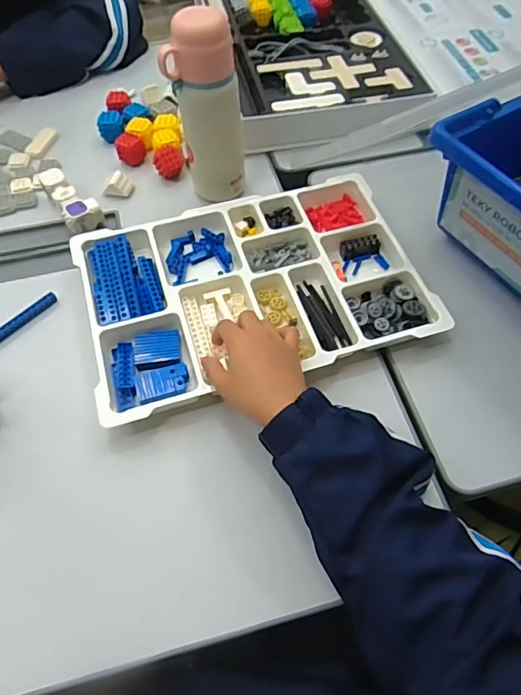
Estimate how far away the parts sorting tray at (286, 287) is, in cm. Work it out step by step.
Edges: (94, 399), (449, 311)
Actual size ~ 42.2 cm
Apparent size = sqrt((449 - 94)**2 + (399 - 311)**2) = 366 px
Focal length ~ 490 px
Distance from the camera = focal length * actual size / apparent size = 490 * 42.2 / 366 = 56.5 cm
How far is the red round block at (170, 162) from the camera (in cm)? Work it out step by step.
Edges: (168, 144), (168, 181)
Actual size ~ 5.2 cm
Apparent size = 181 - 144 = 37 px
Distance from the camera = focal length * actual size / apparent size = 490 * 5.2 / 37 = 68.9 cm
